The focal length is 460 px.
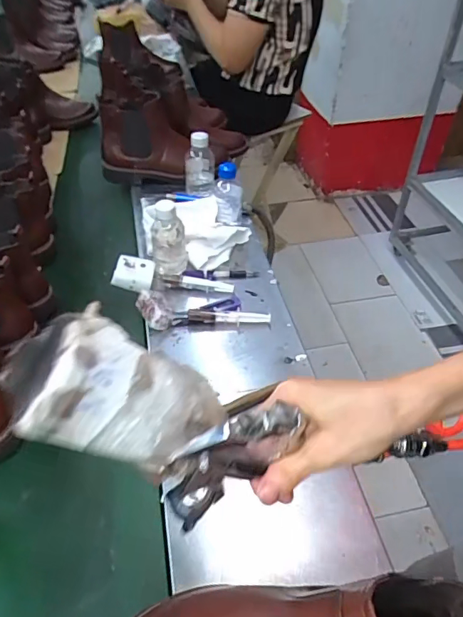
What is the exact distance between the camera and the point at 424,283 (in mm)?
1975

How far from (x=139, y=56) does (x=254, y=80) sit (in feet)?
1.214

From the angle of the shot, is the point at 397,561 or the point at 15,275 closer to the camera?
the point at 15,275

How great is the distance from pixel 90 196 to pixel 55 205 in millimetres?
84

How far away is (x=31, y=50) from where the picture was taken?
1.631 m

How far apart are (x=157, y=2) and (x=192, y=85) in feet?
0.906

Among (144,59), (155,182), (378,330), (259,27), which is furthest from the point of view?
(378,330)

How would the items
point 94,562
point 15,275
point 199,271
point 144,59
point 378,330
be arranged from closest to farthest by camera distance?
point 94,562
point 15,275
point 199,271
point 144,59
point 378,330

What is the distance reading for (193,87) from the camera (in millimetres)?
1509

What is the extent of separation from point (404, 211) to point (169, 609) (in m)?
2.050

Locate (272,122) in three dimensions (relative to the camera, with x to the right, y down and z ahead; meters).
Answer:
(0.154, -0.696, 1.711)

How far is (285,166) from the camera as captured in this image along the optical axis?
272.2 centimetres

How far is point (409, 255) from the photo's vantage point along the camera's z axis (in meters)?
2.063

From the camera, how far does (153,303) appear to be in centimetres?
70.1

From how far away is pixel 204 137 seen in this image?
91.6cm

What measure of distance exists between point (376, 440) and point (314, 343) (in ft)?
4.809

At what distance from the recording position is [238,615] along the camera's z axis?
35.9 cm

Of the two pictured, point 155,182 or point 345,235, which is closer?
point 155,182

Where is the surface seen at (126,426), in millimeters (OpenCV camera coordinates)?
(-70, 78, 303)

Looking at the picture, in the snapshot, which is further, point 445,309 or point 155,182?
point 445,309

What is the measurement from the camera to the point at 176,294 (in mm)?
777

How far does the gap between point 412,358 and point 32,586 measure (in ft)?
4.939

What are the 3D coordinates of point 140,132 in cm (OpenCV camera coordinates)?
(-18.6, -36.0, 93.2)
